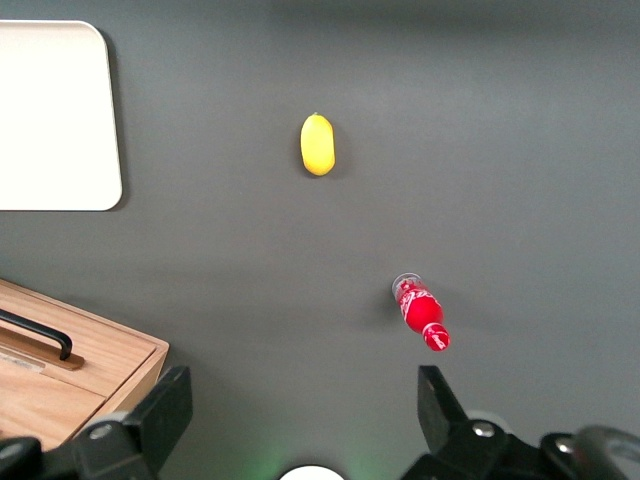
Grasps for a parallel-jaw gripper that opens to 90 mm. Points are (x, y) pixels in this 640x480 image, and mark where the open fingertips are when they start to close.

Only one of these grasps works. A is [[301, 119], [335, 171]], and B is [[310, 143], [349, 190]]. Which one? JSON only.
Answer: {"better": "A", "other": "finger_hits_object"}

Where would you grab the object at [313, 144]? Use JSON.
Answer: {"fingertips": [[295, 145], [340, 145]]}

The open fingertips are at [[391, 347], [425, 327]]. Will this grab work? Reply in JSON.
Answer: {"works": false, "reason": "finger_hits_object"}

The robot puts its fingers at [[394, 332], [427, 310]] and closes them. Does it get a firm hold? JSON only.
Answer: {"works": false, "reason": "slips"}

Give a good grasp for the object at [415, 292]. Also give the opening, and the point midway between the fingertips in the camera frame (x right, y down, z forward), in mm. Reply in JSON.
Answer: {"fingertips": [[411, 335], [445, 314]], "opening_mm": 48, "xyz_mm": [126, 102, 465]}

